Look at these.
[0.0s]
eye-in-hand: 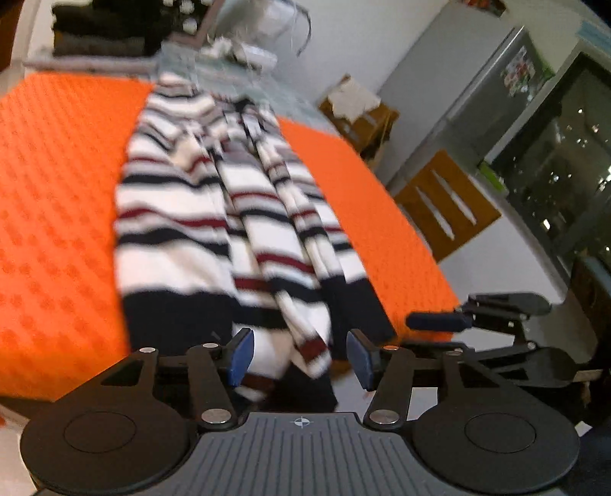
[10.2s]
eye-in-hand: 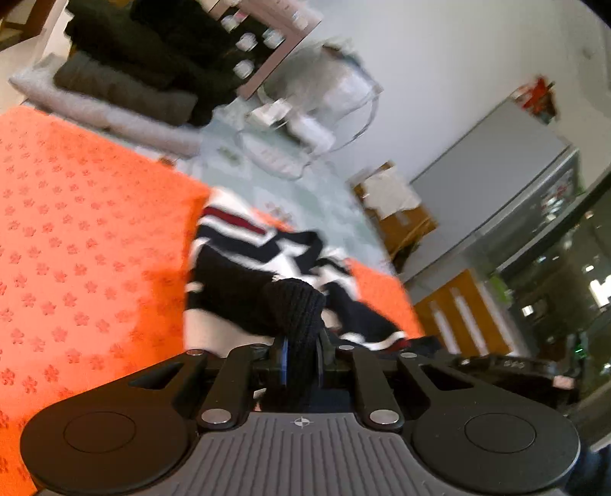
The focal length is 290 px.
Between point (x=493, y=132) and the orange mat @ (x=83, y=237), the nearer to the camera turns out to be the orange mat @ (x=83, y=237).
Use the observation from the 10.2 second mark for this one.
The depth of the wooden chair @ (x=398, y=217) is 1209 mm.
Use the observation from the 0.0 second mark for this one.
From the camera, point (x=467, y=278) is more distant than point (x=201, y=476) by 1563 mm.
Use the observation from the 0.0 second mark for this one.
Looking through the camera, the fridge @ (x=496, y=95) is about 1019 mm away.
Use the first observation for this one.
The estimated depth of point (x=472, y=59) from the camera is 933 mm.
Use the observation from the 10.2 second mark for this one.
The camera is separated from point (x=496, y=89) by 1057 mm.
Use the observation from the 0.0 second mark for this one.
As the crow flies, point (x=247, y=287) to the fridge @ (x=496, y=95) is 1587 mm.
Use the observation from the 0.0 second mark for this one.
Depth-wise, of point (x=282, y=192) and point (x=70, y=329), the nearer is point (x=70, y=329).
